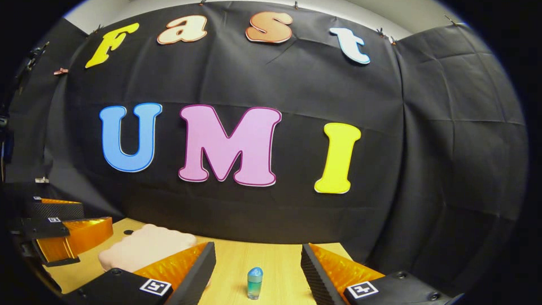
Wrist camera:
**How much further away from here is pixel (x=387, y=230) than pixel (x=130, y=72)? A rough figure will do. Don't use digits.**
Sixteen centimetres

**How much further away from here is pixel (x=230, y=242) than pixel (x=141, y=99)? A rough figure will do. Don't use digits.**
Thirteen centimetres

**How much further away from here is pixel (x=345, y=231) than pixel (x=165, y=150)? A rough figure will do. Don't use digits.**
Twelve centimetres

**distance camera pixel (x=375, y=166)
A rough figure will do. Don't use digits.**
Sixty-eight centimetres

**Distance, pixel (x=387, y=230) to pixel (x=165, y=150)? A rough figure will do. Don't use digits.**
One hundred six centimetres

